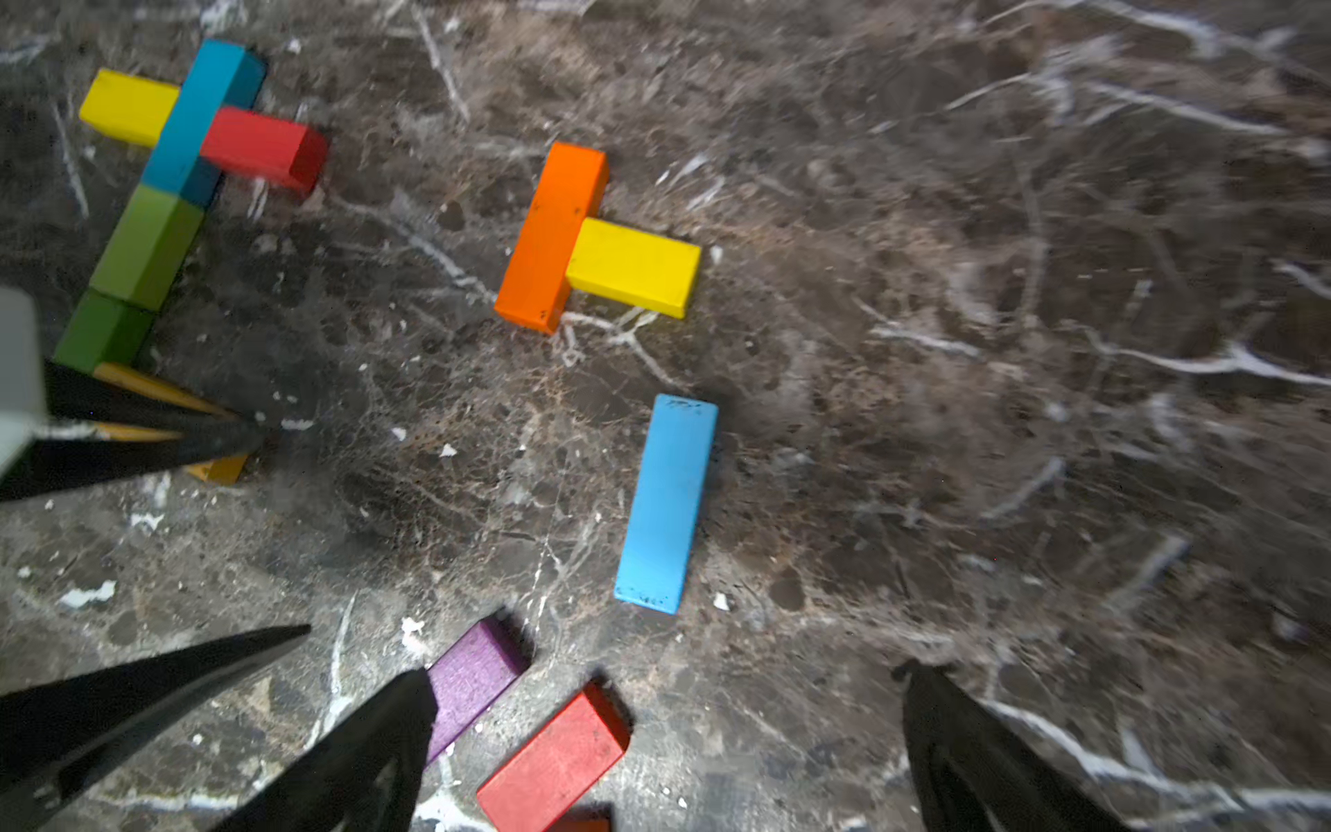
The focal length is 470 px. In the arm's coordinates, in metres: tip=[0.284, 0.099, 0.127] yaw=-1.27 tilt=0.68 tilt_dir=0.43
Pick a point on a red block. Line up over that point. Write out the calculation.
Red block: pixel (555, 756)
Spot straight below the gripper: (688, 607)
Offset right in the image ≈ -0.055 m
Offset up in the image ≈ -0.054 m
Image right, in the arm's axes = (cos(yaw), sin(yaw)) = (cos(-1.27), sin(-1.27)) = (0.296, -0.955)
Image up, in the arm's axes = (-sin(yaw), cos(yaw)) = (0.955, 0.296)
Move = offset right × image right + offset up × image up = -0.055 × (0.296, -0.955) + (-0.054) × (0.955, 0.296) = (-0.068, 0.037) m
Goal = tip + move = (0.284, 0.099) + (-0.068, 0.037) = (0.216, 0.136) m
Distance to move = √((-0.068)² + 0.037²) = 0.077 m
Lined up to begin with (within 0.02 m)? 0.077 ≥ 0.02, so no
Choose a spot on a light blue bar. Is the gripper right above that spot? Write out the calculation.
Light blue bar: pixel (667, 504)
Spot straight below the gripper: (688, 607)
Offset right in the image ≈ -0.008 m
Offset up in the image ≈ 0.042 m
Image right, in the arm's axes = (cos(yaw), sin(yaw)) = (cos(-1.27), sin(-1.27)) = (0.296, -0.955)
Image up, in the arm's axes = (-sin(yaw), cos(yaw)) = (0.955, 0.296)
Move = offset right × image right + offset up × image up = -0.008 × (0.296, -0.955) + 0.042 × (0.955, 0.296) = (0.038, 0.020) m
Goal = tip + move = (0.284, 0.099) + (0.038, 0.020) = (0.322, 0.119) m
Distance to move = √(0.038² + 0.020²) = 0.043 m
Lined up (within 0.02 m)? 0.043 ≥ 0.02, so no
